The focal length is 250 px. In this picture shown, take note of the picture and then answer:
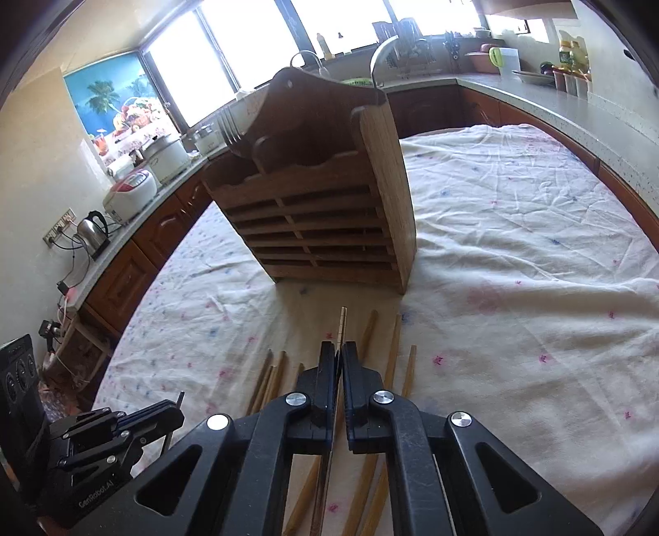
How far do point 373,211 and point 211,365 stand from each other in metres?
0.197

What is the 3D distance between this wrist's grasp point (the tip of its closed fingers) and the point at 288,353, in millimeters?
79

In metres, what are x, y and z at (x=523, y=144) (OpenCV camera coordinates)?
(0.316, -0.231, 0.289)

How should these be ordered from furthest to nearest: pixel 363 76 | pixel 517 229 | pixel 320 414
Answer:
pixel 363 76 → pixel 517 229 → pixel 320 414

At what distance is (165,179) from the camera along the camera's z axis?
124.1cm

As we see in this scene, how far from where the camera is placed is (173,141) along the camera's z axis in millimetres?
1174

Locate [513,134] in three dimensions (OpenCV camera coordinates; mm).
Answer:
(329, -273, 318)

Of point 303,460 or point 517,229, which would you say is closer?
point 303,460

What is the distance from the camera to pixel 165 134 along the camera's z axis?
1120 millimetres

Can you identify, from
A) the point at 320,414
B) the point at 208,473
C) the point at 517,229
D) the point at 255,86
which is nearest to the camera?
the point at 208,473

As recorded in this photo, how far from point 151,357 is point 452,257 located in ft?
1.186

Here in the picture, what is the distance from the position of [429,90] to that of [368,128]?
1123 mm

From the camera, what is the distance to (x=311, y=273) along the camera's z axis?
22.6 cm

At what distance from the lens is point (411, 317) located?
0.179 metres

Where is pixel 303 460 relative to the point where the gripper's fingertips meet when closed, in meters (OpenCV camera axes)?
(-0.021, 0.077, 0.003)

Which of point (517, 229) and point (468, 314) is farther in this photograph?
point (517, 229)

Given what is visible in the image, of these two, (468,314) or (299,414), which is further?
(468,314)

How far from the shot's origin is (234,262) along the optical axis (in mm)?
323

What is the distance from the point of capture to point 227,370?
0.667 ft

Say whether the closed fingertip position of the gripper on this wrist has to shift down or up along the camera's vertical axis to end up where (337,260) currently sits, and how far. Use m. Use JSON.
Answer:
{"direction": "up", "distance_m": 0.055}

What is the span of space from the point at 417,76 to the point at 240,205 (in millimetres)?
1420

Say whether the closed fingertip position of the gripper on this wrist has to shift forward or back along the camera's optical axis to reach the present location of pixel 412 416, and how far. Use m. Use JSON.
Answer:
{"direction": "back", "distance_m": 0.062}

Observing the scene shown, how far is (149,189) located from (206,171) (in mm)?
1213

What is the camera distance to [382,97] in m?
0.137

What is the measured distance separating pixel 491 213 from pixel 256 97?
186.1cm

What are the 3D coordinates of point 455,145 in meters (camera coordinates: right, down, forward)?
(0.202, -0.229, 0.343)

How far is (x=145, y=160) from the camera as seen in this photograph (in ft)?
4.003
